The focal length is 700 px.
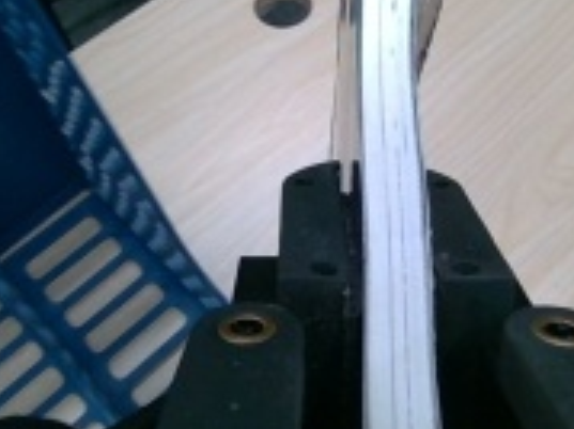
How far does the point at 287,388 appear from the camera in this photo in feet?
0.21

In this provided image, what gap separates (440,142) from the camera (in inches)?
20.63

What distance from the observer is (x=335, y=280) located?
81 mm

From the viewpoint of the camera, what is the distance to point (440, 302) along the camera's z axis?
0.08 metres

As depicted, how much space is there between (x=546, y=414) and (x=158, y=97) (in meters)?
0.52

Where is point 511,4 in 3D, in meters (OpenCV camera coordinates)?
(0.192, -0.180, 0.582)

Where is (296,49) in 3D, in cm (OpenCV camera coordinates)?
(0.9, -13.7, 57.3)

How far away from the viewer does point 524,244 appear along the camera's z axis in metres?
0.48

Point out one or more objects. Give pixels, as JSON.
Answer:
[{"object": "magazine", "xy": [392, 126]}]

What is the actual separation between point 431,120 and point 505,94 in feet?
0.21

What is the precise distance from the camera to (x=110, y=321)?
47.3 cm

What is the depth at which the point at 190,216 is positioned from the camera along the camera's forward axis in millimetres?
508

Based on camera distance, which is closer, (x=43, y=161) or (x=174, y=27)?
(x=43, y=161)

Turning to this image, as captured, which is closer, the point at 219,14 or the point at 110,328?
the point at 110,328

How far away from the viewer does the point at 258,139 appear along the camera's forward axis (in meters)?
0.54

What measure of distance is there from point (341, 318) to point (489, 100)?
19.42 inches

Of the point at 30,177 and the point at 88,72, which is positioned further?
the point at 88,72

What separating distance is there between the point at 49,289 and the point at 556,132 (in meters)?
0.39
